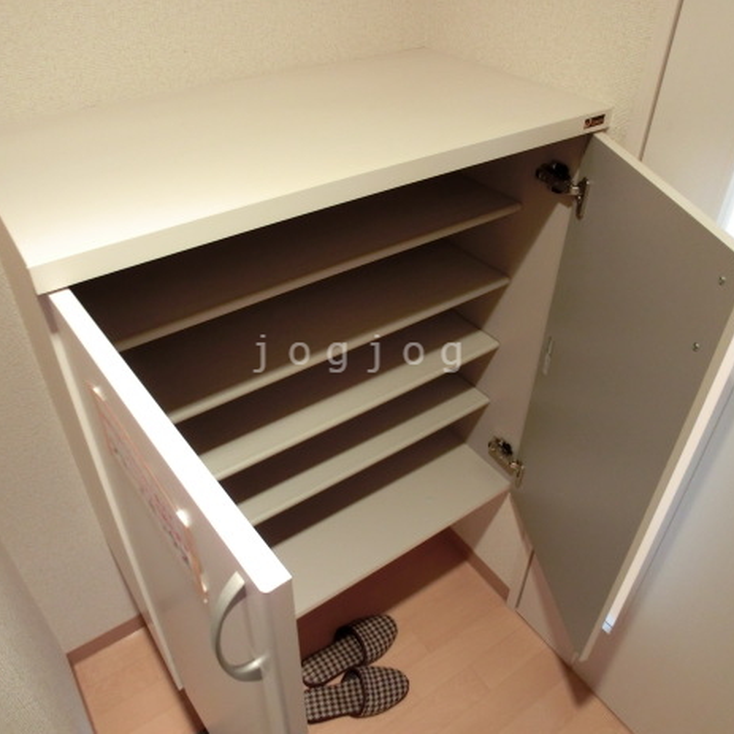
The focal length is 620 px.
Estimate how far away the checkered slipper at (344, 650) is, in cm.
152.4
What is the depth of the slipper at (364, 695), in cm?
143.9
